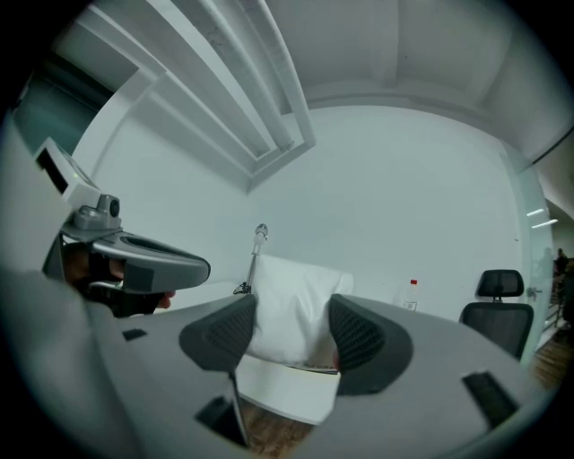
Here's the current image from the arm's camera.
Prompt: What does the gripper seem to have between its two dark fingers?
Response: A white cloth-like item

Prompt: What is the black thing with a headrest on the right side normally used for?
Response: It is an office chair, normally used for sitting at a desk.

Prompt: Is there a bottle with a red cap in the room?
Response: Yes, there is.

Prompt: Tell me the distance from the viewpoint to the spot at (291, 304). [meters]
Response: 0.105 meters

